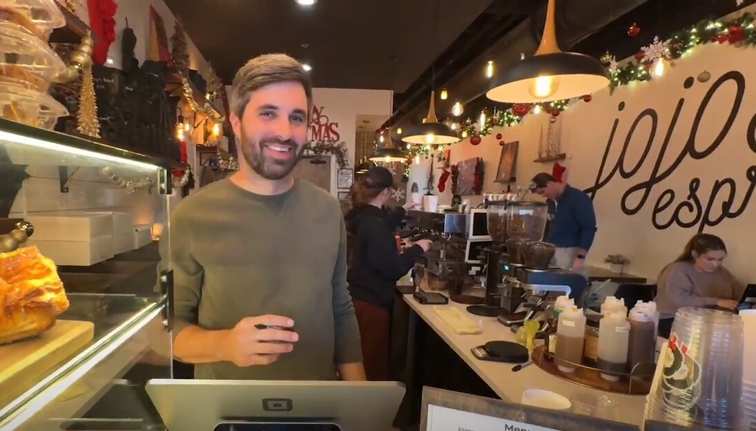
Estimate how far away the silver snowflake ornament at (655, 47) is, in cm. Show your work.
Edges: (640, 49), (669, 49)
Physical size ~ 24.3 cm
Size in pixels = 669 - 640 = 29 px
Focal length ~ 490 px
Distance from the camera = focal length * physical size / size in pixels = 490 * 24.3 / 29 = 410.6 cm
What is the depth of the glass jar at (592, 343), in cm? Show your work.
Edges: (593, 314), (589, 366)
Physical size ~ 20.1 cm
Size in pixels = sqrt((593 - 589)**2 + (366 - 314)**2) = 52 px
Distance from the camera = focal length * physical size / size in pixels = 490 * 20.1 / 52 = 189.4 cm
